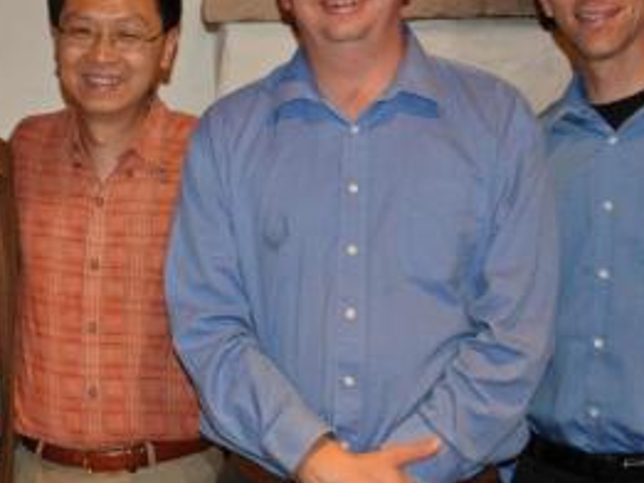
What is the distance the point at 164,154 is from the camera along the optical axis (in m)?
1.94

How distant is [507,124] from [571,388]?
0.40 metres

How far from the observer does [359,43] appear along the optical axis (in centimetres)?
167

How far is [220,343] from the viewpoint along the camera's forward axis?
5.33 feet

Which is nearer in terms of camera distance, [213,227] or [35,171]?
[213,227]

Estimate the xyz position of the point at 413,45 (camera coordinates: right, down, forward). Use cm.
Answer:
(13, -29, 176)

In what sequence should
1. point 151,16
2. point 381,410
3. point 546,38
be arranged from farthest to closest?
point 546,38, point 151,16, point 381,410

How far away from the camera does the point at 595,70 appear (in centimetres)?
185

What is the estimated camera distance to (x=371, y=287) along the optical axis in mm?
1630

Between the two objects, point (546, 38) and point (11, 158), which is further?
point (546, 38)

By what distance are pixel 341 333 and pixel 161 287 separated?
39 centimetres

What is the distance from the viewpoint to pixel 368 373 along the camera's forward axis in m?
1.62

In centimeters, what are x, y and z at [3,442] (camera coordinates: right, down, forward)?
(-51, 33, 186)

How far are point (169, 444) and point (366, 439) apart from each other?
1.29ft

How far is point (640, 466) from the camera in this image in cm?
174

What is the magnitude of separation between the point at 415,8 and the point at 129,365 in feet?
3.44

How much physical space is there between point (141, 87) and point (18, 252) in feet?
1.15

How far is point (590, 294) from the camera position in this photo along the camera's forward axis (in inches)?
70.2

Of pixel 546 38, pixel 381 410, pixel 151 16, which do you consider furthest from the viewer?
pixel 546 38

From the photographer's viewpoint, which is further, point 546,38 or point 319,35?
point 546,38

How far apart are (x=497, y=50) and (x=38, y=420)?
1.28 m

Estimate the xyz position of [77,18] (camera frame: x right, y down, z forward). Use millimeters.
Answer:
(-406, -372, 1899)

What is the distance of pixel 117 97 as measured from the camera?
1.86 m
